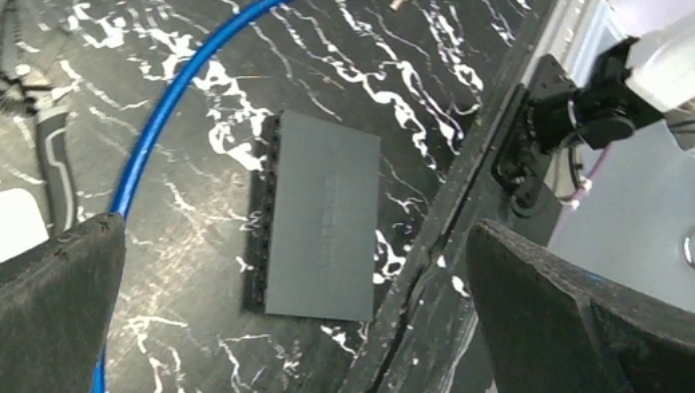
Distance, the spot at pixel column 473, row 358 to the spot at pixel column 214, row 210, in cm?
approx. 30.2 cm

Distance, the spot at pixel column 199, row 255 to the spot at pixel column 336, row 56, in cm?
approx. 22.4 cm

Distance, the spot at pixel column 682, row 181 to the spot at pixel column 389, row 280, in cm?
approx. 59.3 cm

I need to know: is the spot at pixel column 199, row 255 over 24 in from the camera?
nope

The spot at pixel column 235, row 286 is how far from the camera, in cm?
approx. 43.8 cm

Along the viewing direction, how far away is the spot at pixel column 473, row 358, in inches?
approx. 22.8 in

